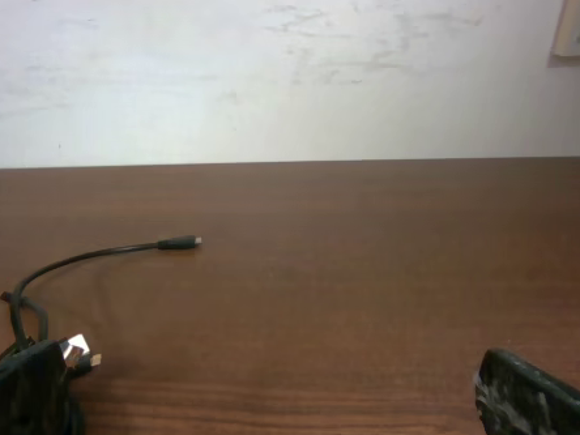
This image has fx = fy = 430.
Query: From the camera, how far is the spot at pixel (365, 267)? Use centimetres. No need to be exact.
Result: It's 40 centimetres away.
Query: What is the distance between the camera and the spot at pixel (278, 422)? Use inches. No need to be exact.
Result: Close to 10 inches.
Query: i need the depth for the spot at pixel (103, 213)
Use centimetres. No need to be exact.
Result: 50 centimetres.
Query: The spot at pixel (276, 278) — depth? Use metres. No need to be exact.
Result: Maybe 0.39 metres.
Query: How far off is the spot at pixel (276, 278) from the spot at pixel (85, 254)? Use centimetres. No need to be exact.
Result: Just about 20 centimetres.
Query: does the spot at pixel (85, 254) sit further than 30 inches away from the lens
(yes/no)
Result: No
